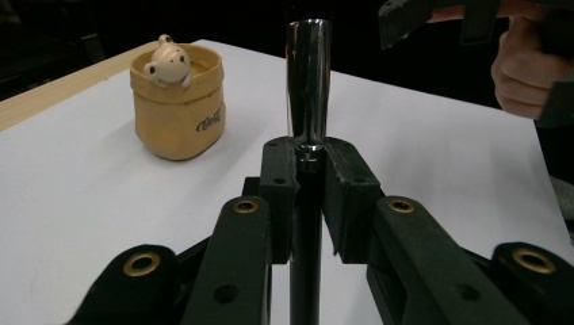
In camera coordinates, the spot at [163, 145] has a depth of 0.253 meters.
In camera coordinates, the spot at [452, 199] has a depth of 0.259 meters.
In camera coordinates, the spot at [405, 98] has a depth of 0.395 meters.
In camera coordinates, the spot at [136, 118] has a depth of 0.256 meters.
In camera coordinates, the spot at [324, 152] has a depth of 0.089 meters.
